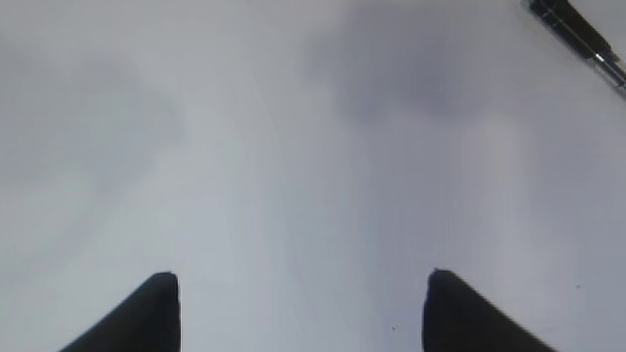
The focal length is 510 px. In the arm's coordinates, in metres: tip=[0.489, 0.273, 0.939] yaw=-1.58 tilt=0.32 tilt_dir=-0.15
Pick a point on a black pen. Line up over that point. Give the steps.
Black pen: at (550, 6)
Going straight down, the gripper lands at: (283, 216)
Offset right in the image ≈ 0.142 m
Offset up in the image ≈ 0.113 m
Image right, in the arm's axes = (cos(yaw), sin(yaw)) = (cos(-1.58), sin(-1.58)) = (-0.009, -1.000)
Image up, in the arm's axes = (-sin(yaw), cos(yaw)) = (1.000, -0.009)
Move = offset right × image right + offset up × image up = 0.142 × (-0.009, -1.000) + 0.113 × (1.000, -0.009) = (0.112, -0.143) m
Goal = tip + move = (0.489, 0.273) + (0.112, -0.143) = (0.601, 0.130) m
Distance to move = √(0.112² + (-0.143)²) = 0.182 m
Lined up to begin with (within 0.02 m)? 0.182 ≥ 0.02, so no
